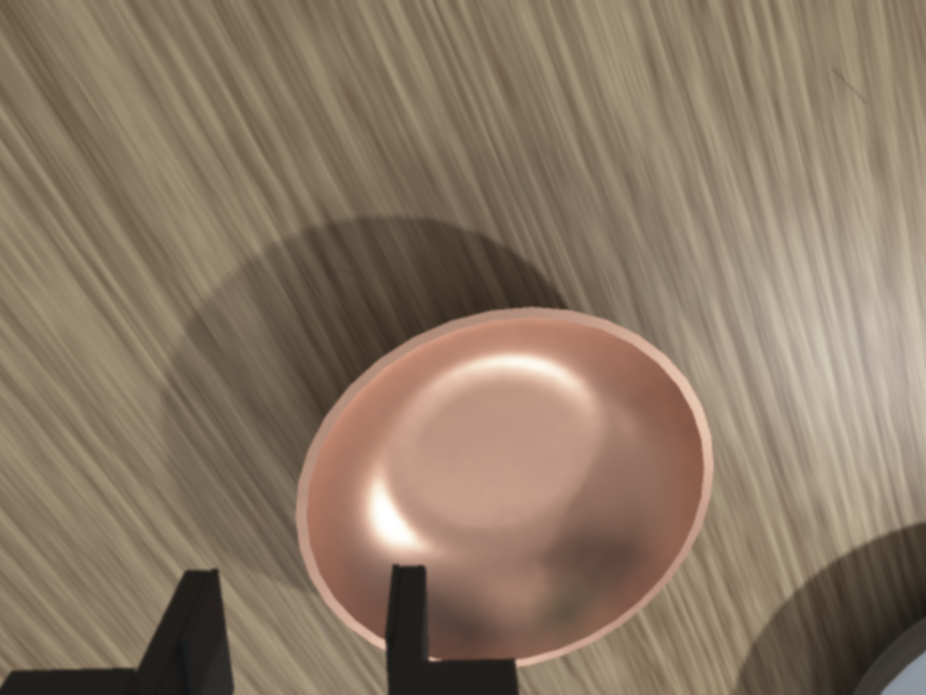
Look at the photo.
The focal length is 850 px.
**how far do I still have to push forward to be even with the surface at column 67, row 84
(A) 8.6 in (B) 15.3 in (C) 4.8 in (D) 27.2 in**
C

**What's the sideways correction so the jaws line up with the surface at column 864, row 78?
(A) right: 5.7 in (B) left: 5.7 in**
A

**Identify whether the bowl seen at column 508, row 482 is left or right of the gripper in the image.
(A) left (B) right**
B

**State the distance between the gripper fingertips and the surface at column 604, row 646.
(A) 3.0 in (B) 15.1 in (C) 5.1 in (D) 8.8 in**
D

